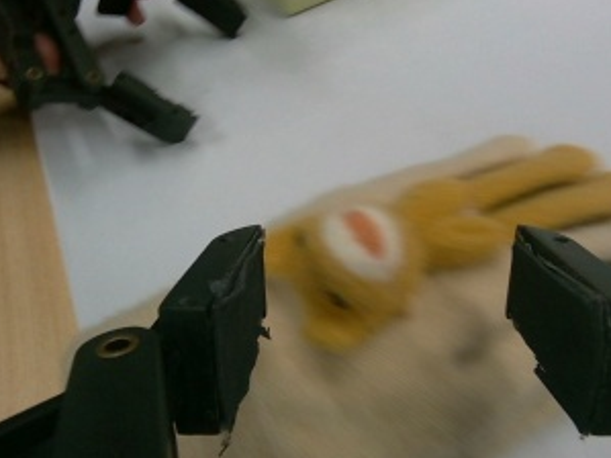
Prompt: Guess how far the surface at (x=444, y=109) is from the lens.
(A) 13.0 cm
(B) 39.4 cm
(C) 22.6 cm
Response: (C) 22.6 cm

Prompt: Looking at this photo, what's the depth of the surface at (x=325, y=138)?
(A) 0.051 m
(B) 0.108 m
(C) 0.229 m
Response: (C) 0.229 m

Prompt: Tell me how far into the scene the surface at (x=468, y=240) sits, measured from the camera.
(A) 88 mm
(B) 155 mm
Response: (B) 155 mm

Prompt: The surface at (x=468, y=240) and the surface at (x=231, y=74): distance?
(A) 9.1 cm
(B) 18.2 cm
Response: (B) 18.2 cm

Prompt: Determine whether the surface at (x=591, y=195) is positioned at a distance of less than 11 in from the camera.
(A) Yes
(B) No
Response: (A) Yes

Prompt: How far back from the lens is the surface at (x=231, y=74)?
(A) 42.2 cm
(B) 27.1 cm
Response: (B) 27.1 cm

